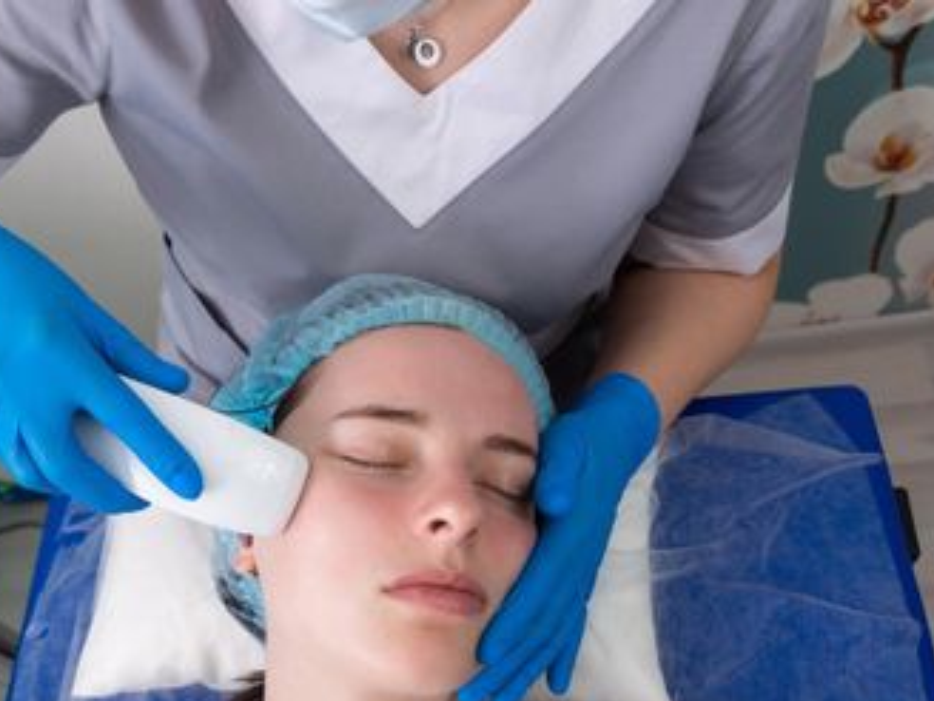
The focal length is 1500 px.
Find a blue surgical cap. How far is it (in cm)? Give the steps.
Pixel: (328, 337)
Edge pixels: (212, 565), (454, 292)
Span in the image = √((454 − 212)² + (565 − 292)²) = 365 px
Actual span ≈ 19.2 cm
Distance = focal length × actual span / span in the image = 1500 × 19.2 / 365 = 78.9 cm
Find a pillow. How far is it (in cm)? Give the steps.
Pixel: (217, 651)
Edge pixels: (98, 611), (650, 622)
Span in the image = √((650 − 98)² + (622 − 611)²) = 552 px
Actual span ≈ 35.6 cm
Distance = focal length × actual span / span in the image = 1500 × 35.6 / 552 = 96.7 cm
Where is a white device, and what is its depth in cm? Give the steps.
Pixel: (220, 457)
Edge pixels: (78, 420), (297, 497)
Span in the image = √((297 − 78)² + (497 − 420)²) = 232 px
Actual span ≈ 11.1 cm
Distance = focal length × actual span / span in the image = 1500 × 11.1 / 232 = 71.8 cm
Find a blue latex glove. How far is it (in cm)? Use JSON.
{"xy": [565, 542], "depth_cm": 79.2}
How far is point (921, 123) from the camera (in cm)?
105.8
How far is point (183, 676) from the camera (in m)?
0.97
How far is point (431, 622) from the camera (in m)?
0.73
